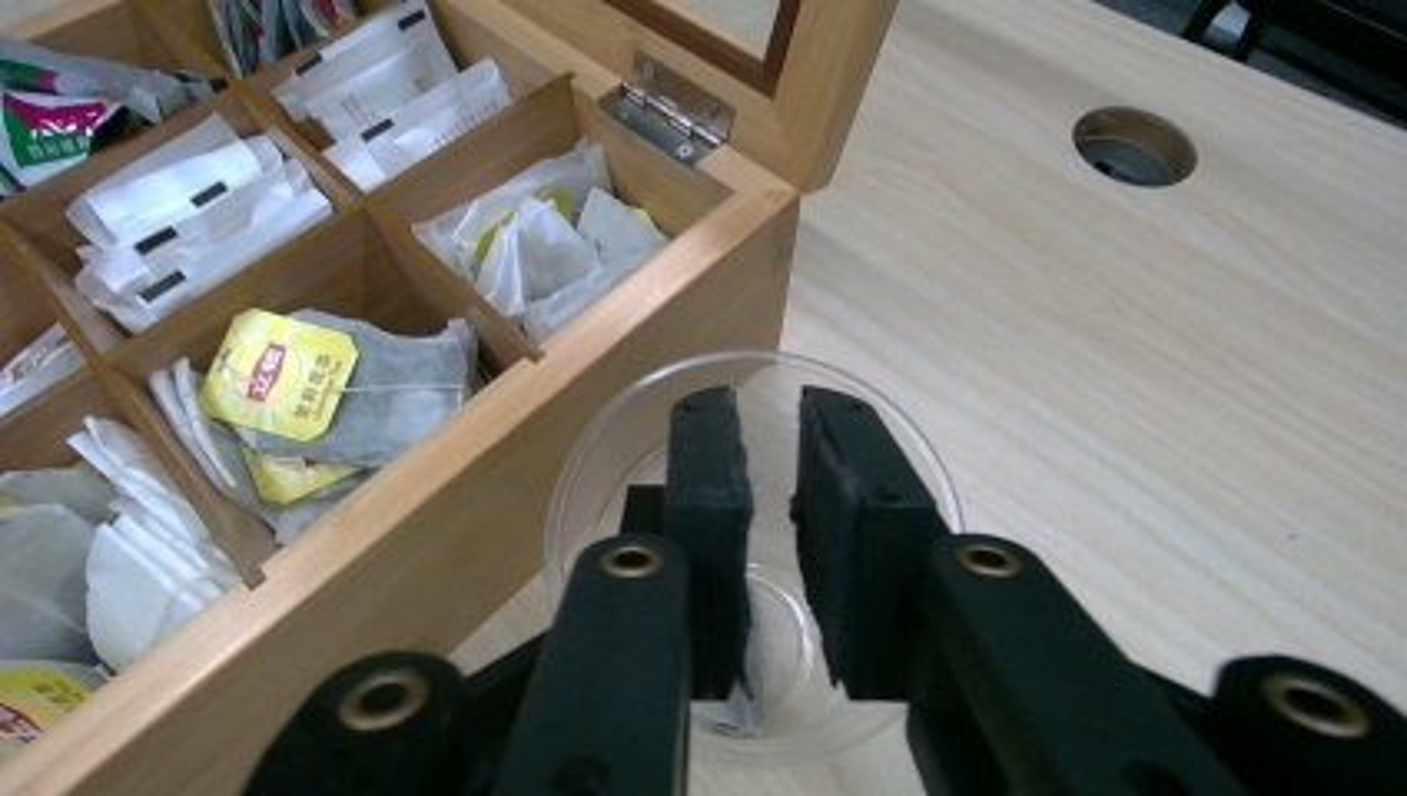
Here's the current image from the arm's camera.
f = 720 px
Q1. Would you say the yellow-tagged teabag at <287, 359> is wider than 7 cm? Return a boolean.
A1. false

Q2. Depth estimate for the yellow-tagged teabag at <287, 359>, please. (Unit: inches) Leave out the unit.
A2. 6.9

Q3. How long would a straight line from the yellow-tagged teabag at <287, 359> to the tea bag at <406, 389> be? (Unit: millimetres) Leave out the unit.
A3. 30

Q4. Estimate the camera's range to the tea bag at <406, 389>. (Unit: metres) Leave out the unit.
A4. 0.173

